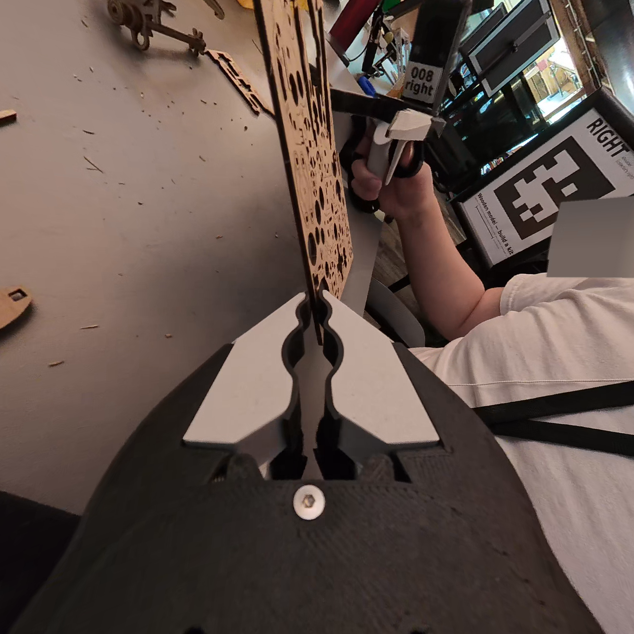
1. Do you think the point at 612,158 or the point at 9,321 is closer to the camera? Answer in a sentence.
The point at 612,158 and the point at 9,321 differ in depth, and the closer of them is the point at 9,321.
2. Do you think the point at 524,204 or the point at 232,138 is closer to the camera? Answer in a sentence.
The point at 524,204 and the point at 232,138 differ in depth, and the closer of them is the point at 232,138.
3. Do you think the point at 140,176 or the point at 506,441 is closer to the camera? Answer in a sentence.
The point at 140,176 and the point at 506,441 differ in depth, and the closer of them is the point at 140,176.
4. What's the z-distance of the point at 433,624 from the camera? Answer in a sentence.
The camera's distance to the point at 433,624 comes out to 3.7 centimeters.
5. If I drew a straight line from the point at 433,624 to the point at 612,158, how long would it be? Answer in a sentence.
Measured point to point, the point at 433,624 and the point at 612,158 are 77.1 centimeters apart.
